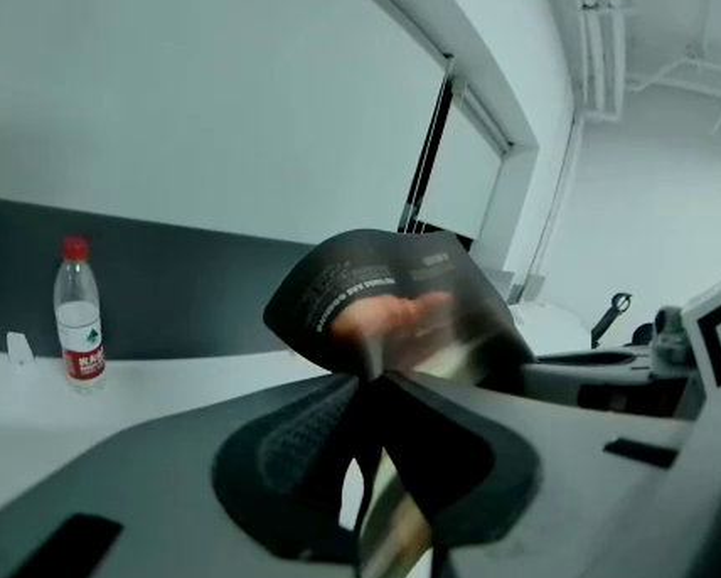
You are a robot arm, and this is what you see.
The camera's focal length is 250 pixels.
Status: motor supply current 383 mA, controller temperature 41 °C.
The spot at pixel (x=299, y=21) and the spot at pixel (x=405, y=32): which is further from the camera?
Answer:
the spot at pixel (x=405, y=32)
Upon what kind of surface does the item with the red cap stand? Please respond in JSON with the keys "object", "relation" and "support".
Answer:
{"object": "plastic bottle with a red cap", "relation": "on", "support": "white surface"}
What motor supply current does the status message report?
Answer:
It reports 383 mA.
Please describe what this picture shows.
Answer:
The picture shows a dark gripper in the foreground with a dark, printed, flexible item at its jaws, and a clear plastic bottle on a white surface to the left, in a room with pale walls.
